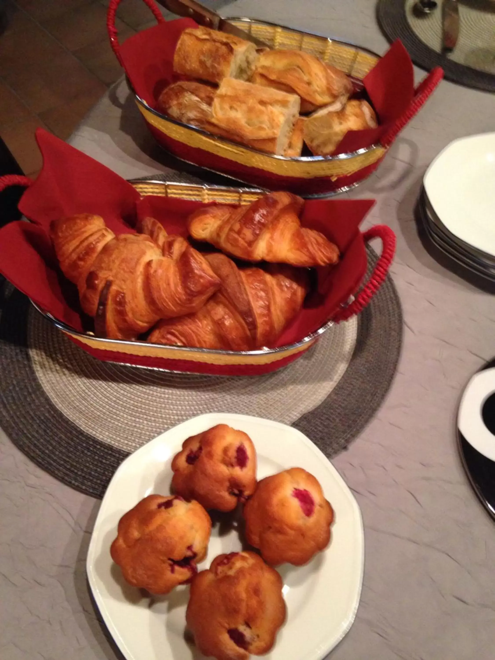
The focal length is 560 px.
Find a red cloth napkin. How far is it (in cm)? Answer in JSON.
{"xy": [377, 82], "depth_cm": 65.5}
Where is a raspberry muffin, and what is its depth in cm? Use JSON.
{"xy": [162, 542], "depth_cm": 39.2}
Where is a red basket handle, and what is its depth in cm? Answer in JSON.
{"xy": [375, 273], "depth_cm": 44.7}
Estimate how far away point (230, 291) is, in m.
0.479
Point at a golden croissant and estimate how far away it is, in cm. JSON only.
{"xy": [131, 273], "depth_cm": 47.4}
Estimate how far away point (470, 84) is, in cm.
76.9
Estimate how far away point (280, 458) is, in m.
0.457
